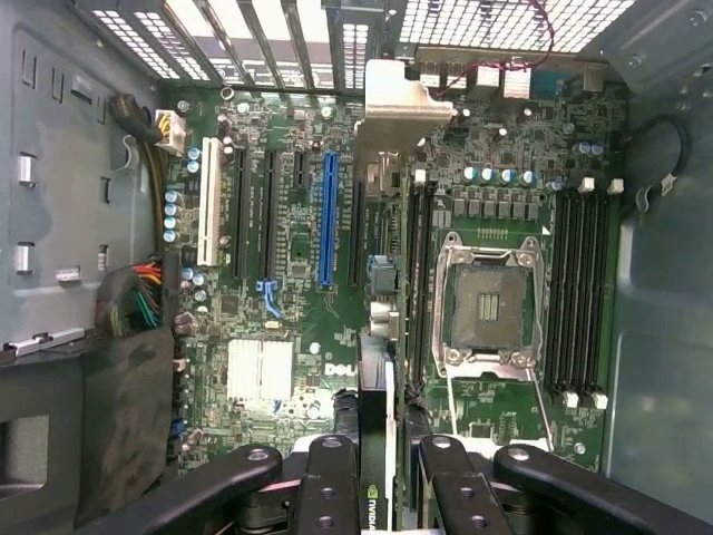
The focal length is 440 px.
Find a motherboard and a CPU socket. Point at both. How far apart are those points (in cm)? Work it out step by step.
Motherboard: pixel (301, 251), depth ≈ 30.9 cm
CPU socket: pixel (488, 289), depth ≈ 30.8 cm
Offset in the image plane ≈ 13.4 cm
Depth offset = 30.9 - 30.8 = 0.1 cm
Total distance = √(offset in the image plane² + depth offset²) = √(13.4² + 0.1²) = 13.4 cm
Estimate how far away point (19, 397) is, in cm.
17.5
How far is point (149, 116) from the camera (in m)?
0.293
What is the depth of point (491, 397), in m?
0.313
